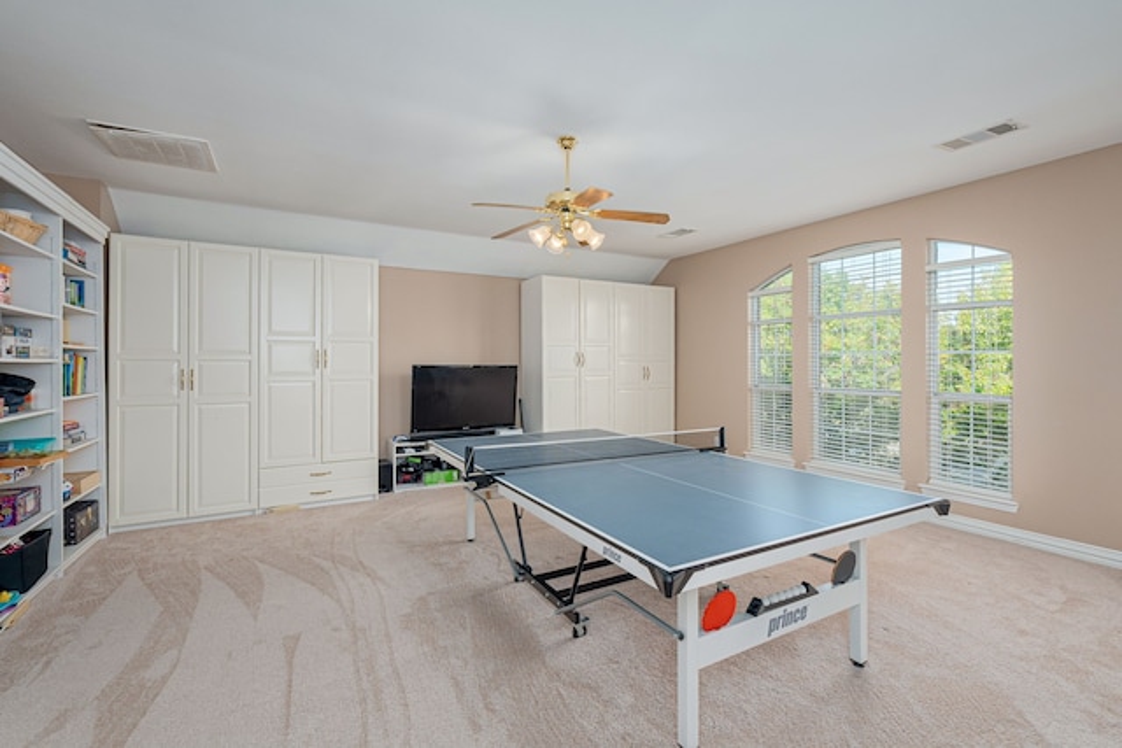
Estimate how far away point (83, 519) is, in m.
3.666
